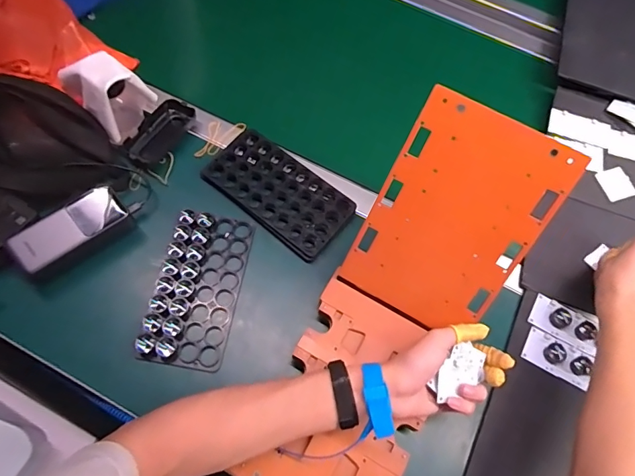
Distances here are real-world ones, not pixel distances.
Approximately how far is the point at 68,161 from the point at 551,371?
0.65 m

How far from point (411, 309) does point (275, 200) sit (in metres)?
0.23

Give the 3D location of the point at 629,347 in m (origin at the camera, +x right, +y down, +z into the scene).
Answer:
(0.317, 0.112, 0.452)

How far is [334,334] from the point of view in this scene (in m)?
0.51

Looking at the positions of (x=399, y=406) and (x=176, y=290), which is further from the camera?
(x=176, y=290)

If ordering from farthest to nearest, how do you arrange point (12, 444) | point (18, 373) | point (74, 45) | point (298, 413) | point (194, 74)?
point (194, 74) → point (18, 373) → point (74, 45) → point (12, 444) → point (298, 413)

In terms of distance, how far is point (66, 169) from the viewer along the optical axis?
1.859ft

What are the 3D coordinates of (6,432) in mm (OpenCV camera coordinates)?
(-376, 236, 537)

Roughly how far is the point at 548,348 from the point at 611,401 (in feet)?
0.37

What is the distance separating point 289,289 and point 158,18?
874 millimetres

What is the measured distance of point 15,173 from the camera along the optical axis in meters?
0.56

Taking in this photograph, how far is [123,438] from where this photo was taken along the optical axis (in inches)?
15.84

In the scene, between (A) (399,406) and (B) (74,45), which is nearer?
(A) (399,406)

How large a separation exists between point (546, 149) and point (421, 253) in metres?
0.16

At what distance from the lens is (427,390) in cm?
44.8

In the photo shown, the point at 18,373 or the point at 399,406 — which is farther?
the point at 18,373

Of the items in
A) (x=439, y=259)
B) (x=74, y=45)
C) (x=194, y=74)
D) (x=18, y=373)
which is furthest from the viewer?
(x=194, y=74)

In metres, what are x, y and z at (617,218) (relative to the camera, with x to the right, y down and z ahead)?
(0.438, -0.029, 0.647)

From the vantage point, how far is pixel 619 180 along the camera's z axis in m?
0.66

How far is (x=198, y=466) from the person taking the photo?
0.40 m

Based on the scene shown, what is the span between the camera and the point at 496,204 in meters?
0.45

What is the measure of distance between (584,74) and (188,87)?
3.237 ft

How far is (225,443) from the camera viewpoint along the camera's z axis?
40.7cm
